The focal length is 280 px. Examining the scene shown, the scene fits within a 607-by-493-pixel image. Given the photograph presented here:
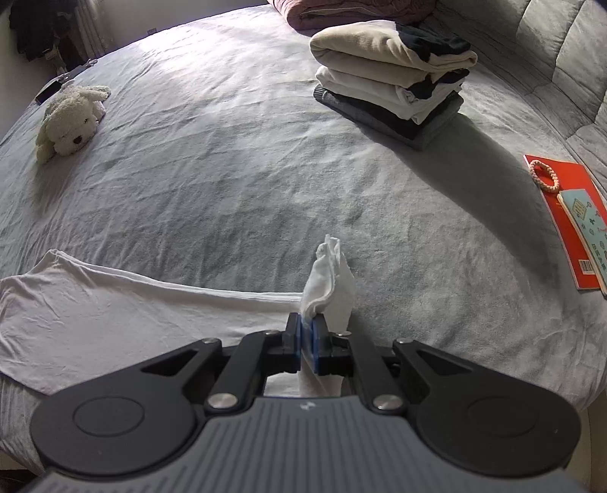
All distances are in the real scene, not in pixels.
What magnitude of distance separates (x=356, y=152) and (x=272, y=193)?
12.7 centimetres

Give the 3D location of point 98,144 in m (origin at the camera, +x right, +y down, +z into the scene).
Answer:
(-0.420, -0.218, 0.428)

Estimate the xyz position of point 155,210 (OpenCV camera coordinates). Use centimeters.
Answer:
(-18.7, -5.2, 31.6)

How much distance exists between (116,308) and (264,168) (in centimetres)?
24.3

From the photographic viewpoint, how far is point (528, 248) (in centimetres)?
25.7

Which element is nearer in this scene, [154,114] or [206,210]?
[206,210]

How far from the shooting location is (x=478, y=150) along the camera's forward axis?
0.342 meters

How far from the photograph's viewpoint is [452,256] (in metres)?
0.262

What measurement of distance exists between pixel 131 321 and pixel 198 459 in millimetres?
261

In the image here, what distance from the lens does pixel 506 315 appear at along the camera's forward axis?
8.68 inches

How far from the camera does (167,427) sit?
4.4cm

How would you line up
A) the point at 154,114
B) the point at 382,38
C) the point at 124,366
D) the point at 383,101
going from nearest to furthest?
the point at 124,366, the point at 382,38, the point at 383,101, the point at 154,114

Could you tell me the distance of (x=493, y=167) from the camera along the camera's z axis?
1.064 ft

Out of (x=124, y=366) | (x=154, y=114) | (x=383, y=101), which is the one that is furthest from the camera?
(x=154, y=114)

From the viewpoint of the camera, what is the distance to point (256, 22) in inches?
30.45

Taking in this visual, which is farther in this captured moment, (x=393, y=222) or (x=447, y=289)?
(x=393, y=222)

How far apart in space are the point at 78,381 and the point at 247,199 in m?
0.288

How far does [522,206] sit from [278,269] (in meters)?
0.323

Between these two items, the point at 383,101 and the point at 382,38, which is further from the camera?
the point at 383,101

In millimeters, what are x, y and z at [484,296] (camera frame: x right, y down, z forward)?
(176, 44, 235)

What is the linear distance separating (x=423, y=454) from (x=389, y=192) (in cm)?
30.1

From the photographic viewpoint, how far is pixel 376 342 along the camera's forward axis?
0.738 ft

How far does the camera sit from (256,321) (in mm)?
237
